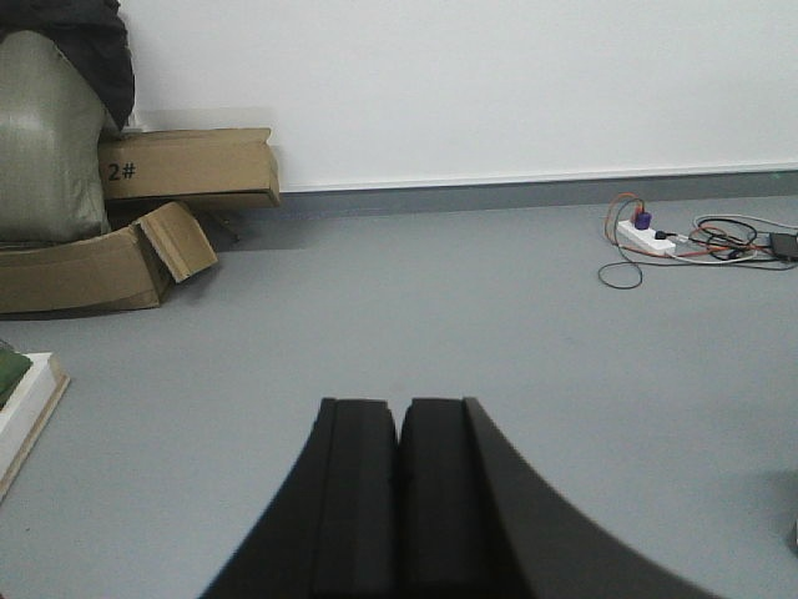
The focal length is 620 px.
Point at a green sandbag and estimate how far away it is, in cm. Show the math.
Location: (51, 111)
Opposite edges: (54, 46), (54, 241)
Span in pixels = 241 - 46 = 195 px
Actual span ~ 54.7 cm
Depth = focal length * actual span / span in pixels = 620 * 54.7 / 195 = 173.9 cm
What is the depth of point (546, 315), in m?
1.743
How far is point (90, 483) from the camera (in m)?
1.275
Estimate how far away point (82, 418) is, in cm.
143.6
